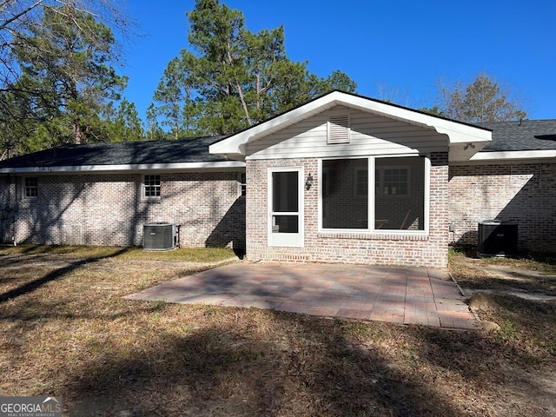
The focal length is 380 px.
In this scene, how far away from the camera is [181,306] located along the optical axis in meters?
5.15

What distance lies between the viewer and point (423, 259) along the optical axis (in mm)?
7977

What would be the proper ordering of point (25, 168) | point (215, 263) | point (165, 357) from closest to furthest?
point (165, 357) → point (215, 263) → point (25, 168)

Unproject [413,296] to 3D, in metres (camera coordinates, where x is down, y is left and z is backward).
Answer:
(1.31, -2.02, -5.64)

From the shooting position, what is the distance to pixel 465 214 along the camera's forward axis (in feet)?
37.1

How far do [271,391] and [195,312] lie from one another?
2.15 metres

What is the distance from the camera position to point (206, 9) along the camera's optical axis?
2550cm

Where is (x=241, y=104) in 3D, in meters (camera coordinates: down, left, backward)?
(-6.94, 2.41, -25.44)

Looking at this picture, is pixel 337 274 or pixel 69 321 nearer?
pixel 69 321

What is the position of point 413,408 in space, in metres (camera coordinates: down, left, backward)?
(1.42, -0.96, -2.69)

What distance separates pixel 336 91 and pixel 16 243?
12992mm

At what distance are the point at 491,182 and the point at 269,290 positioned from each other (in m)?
8.24

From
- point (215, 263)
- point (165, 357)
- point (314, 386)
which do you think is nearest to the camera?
point (314, 386)

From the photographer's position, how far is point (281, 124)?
339 inches

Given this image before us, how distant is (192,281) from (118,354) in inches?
125

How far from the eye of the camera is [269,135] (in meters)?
9.03

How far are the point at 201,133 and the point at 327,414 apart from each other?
24.1 m

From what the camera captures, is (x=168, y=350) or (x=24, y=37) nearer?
(x=168, y=350)

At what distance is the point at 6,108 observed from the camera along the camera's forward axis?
31.7 feet

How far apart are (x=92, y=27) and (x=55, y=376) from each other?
987 centimetres

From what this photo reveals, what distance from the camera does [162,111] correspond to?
1288 inches

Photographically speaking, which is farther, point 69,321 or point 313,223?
point 313,223

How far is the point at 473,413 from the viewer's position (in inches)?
104
